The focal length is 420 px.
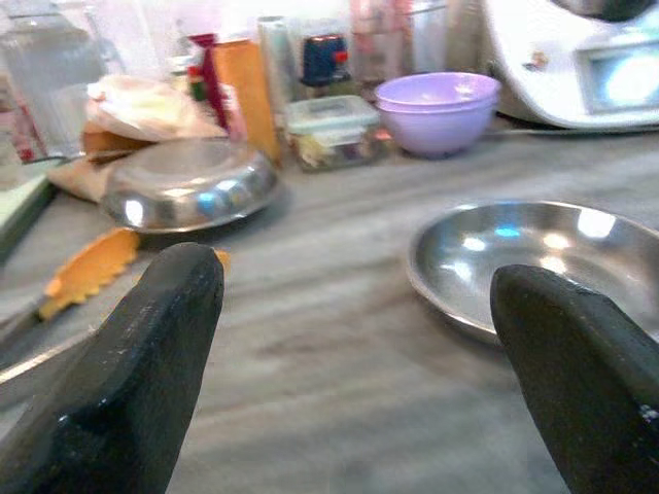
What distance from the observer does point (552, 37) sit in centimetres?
48.2

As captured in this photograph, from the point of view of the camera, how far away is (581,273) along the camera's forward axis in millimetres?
253

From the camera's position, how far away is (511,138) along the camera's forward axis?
1.625 ft

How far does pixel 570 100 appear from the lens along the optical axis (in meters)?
0.470

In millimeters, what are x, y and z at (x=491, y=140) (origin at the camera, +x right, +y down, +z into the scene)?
(187, -127, 496)

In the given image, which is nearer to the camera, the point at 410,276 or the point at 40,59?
the point at 410,276

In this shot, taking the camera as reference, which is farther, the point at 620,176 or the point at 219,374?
the point at 620,176

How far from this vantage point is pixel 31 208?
455mm

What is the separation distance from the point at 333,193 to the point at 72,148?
19.68 inches

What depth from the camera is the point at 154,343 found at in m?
0.064

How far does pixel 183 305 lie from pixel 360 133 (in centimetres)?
42.2

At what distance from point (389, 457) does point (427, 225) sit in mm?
151

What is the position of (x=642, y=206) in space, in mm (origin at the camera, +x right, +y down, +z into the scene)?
(245, -32, 331)

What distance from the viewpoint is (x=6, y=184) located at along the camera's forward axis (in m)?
0.484

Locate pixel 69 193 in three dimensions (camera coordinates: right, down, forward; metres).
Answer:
(-0.319, -0.064, 0.502)

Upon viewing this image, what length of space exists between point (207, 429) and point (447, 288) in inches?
6.00

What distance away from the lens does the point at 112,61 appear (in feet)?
2.177

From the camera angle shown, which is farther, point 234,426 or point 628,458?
point 234,426

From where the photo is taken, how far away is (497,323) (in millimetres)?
101

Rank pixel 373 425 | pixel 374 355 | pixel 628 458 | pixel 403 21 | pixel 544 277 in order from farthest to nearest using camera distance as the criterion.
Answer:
1. pixel 403 21
2. pixel 374 355
3. pixel 373 425
4. pixel 544 277
5. pixel 628 458

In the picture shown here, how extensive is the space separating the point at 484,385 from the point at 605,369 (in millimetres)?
152

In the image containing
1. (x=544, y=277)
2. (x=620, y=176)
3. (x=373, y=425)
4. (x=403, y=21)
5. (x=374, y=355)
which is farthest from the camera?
(x=403, y=21)

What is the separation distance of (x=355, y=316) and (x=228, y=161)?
0.666 feet
